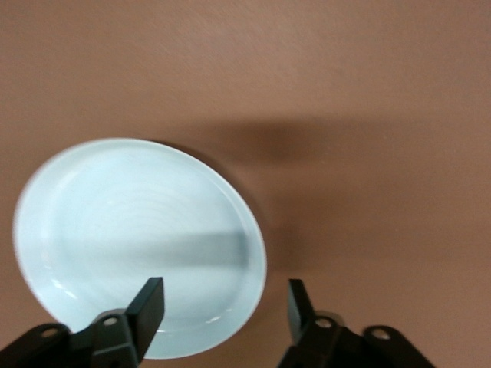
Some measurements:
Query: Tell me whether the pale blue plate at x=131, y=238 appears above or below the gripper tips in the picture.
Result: above
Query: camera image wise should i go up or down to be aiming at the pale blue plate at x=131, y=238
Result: up
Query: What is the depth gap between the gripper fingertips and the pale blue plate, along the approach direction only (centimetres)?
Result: 7.1
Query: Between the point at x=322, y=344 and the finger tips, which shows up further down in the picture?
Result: the point at x=322, y=344
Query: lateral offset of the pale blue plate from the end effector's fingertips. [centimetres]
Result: left 8.0
